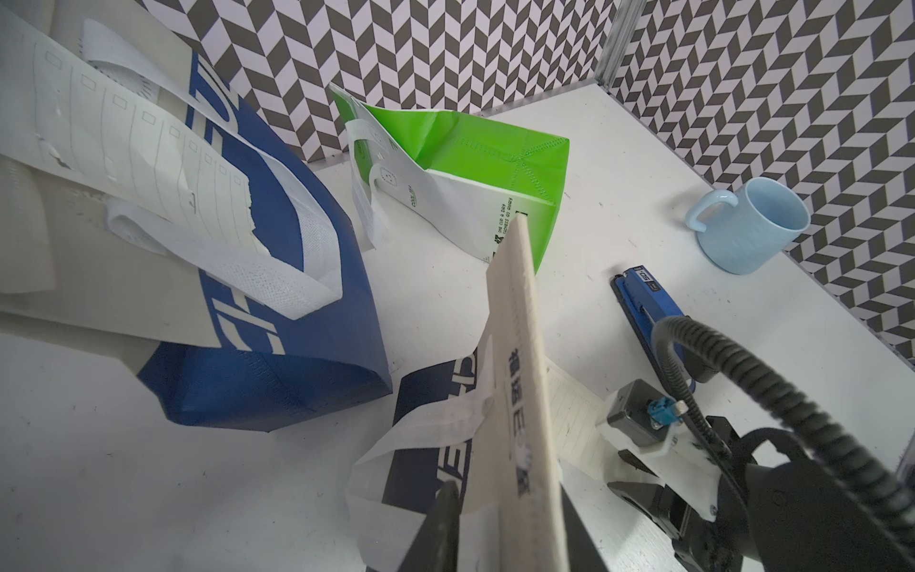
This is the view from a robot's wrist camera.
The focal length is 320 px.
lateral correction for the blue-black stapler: Right
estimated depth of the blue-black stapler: 0.380 meters
